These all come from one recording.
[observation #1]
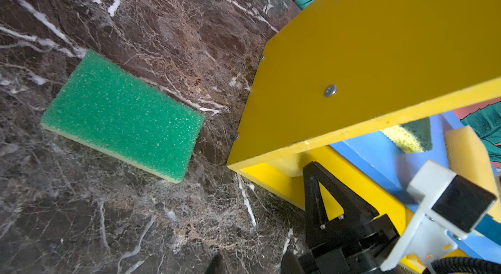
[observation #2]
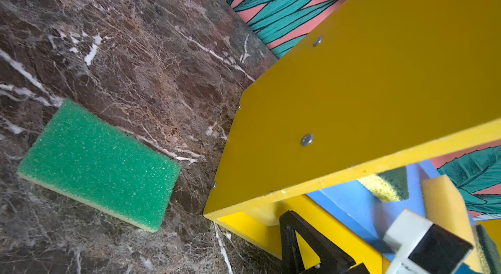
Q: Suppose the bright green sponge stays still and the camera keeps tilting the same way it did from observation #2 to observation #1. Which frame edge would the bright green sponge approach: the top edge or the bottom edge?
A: The top edge.
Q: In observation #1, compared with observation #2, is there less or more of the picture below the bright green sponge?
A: More.
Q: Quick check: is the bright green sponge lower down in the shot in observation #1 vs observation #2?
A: No.
